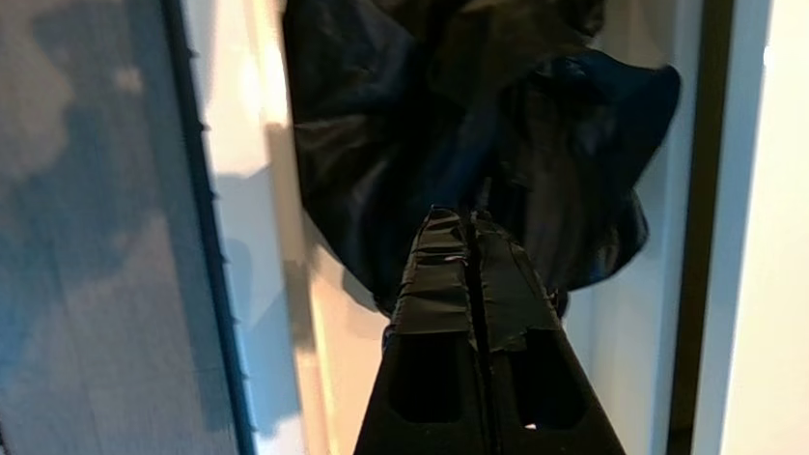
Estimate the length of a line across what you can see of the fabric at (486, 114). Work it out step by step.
Physical size ≈ 16.3 cm
Opposite edges: (294, 141), (678, 88)
Size in the image = √((678 − 294)² + (141 − 88)²) = 388 px
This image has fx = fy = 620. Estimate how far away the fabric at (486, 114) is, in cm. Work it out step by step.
Depth = focal length × physical size / size in the image = 620 × 16.3 / 388 = 26.0 cm
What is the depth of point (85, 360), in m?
0.609
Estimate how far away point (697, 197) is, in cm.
26.6
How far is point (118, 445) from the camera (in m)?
0.644
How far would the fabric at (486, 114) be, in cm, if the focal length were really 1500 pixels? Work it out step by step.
Depth = focal length × physical size / size in the image = 1500 × 16.3 / 388 = 63.0 cm
